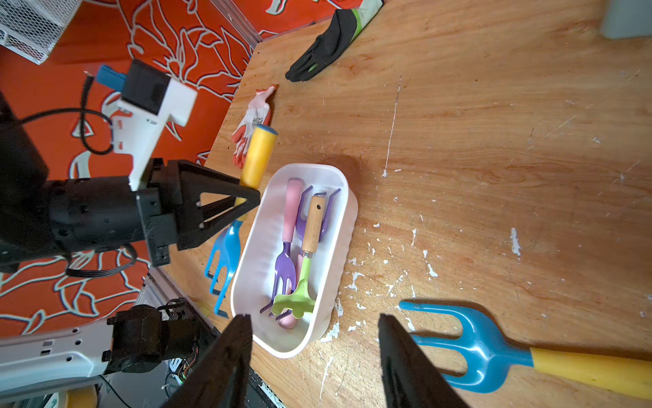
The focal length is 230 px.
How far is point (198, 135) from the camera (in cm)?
70.4
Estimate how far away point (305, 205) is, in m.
0.413
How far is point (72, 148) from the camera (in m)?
0.507
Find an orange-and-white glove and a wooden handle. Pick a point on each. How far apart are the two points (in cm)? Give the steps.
Orange-and-white glove: at (259, 115), depth ~ 58.0 cm
Wooden handle: at (318, 203), depth ~ 35.1 cm
Gap in the image plane ~ 25.3 cm
Depth gap = 58.0 - 35.1 = 22.9 cm
Total distance = sqrt(gap in the image plane**2 + depth gap**2) = sqrt(25.3**2 + 22.9**2) = 34.1 cm
